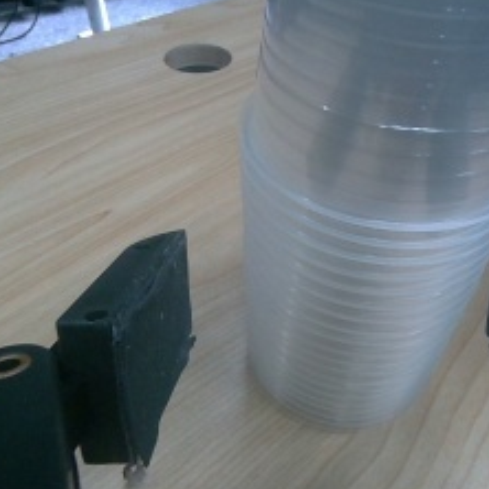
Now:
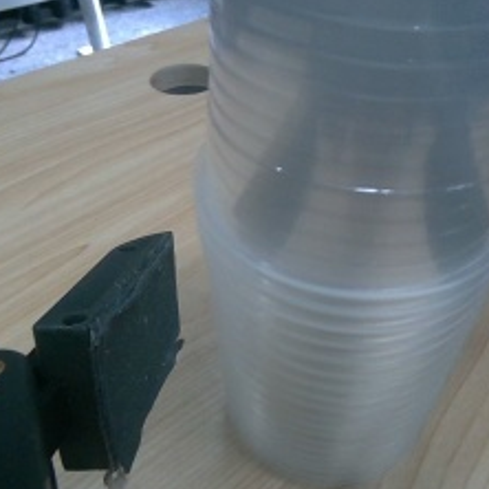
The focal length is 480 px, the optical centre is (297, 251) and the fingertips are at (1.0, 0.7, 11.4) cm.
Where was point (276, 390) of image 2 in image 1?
[303, 324]
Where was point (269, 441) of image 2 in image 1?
[291, 382]
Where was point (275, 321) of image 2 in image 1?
[308, 253]
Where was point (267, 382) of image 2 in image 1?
[295, 316]
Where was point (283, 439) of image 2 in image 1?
[304, 378]
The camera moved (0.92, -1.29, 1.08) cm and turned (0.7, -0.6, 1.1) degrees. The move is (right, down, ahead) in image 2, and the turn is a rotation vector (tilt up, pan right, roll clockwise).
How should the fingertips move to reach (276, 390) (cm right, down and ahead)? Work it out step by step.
In image 1: (303, 324)
Lens distortion: small
Without the rotation = (303, 324) rotated by (-0.7, 0.6, -1.1) degrees = (310, 330)
Shift in y = 330 - 390 = -60 px
Pixels from centre = 330 - 251 = 79 px
Depth = (focal length * move down - pixels from centre * move ahead) / shift = (480 * (-1.29) - 79 * 1.08) / (-60) = (-619.2 - 85.32) / (-60) = -704.52 / (-60) = 11.7 cm
Right of the camera = (x - centre x) * depth / focal length = (276 - 297) * 11.7 / 480 = -0.5 cm
Down from the camera = (y - centre y) * depth / focal length = (390 - 251) * 11.7 / 480 = 3.4 cm
From the fingertips = (right, down, depth) - fingertips = (-0.5, 3.4, 11.7) - (1.0, 0.7, 11.4) = (-1.5, 2.7, 0.3) cm
Would the fingertips close on that exact spot? no
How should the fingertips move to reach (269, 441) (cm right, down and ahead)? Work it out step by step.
In image 1: (291, 382)
Lens distortion: small
Without the rotation = (291, 382) rotated by (-0.7, 0.6, -1.1) degrees = (299, 388)
Shift in y = 388 - 441 = -53 px
Pixels from centre = 388 - 251 = 137 px
Depth = (focal length * move down - pixels from centre * move ahead) / shift = (480 * (-1.29) - 137 * 1.08) / (-53) = (-619.2 - 147.96) / (-53) = -767.16 / (-53) = 14.5 cm
Right of the camera = (x - centre x) * depth / focal length = (269 - 297) * 14.5 / 480 = -0.8 cm
Down from the camera = (y - centre y) * depth / focal length = (441 - 251) * 14.5 / 480 = 5.7 cm
From the fingertips = (right, down, depth) - fingertips = (-0.8, 5.7, 14.5) - (1.0, 0.7, 11.4) = (-1.8, 5.0, 3.1) cm
Would the fingertips close on that exact spot? no
